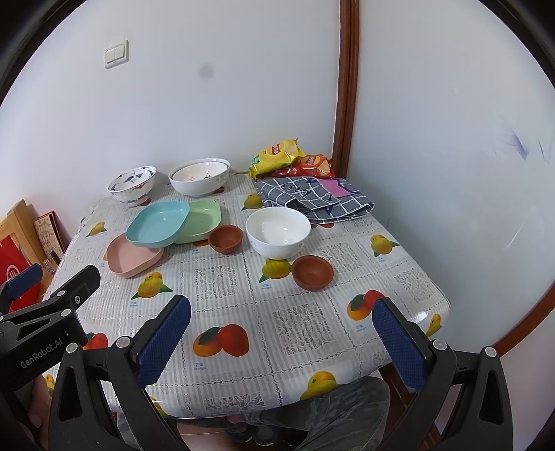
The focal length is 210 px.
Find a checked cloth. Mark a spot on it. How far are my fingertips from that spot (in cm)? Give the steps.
Where the fingertips would meet: at (283, 295), depth ≈ 12.9 cm
Checked cloth: at (312, 196), depth ≈ 54.9 cm
Forward = object depth − fingertip depth = 54.9 − 12.9 = 42.0 cm
Right of the fingertips ≈ 8.0 cm
Down from the fingertips ≈ -14.1 cm
Straight-line distance = √(forward² + right² + down²) = √(42.0² + 8.0² + (-14.1)²) = 45.0 cm
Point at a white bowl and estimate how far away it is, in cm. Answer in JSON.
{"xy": [278, 233], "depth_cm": 44.2}
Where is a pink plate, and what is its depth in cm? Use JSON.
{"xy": [134, 258], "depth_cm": 38.6}
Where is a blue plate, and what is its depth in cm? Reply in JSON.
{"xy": [158, 224], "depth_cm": 42.7}
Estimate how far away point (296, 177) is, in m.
0.592
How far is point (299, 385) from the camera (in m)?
0.233
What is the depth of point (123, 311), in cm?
28.6
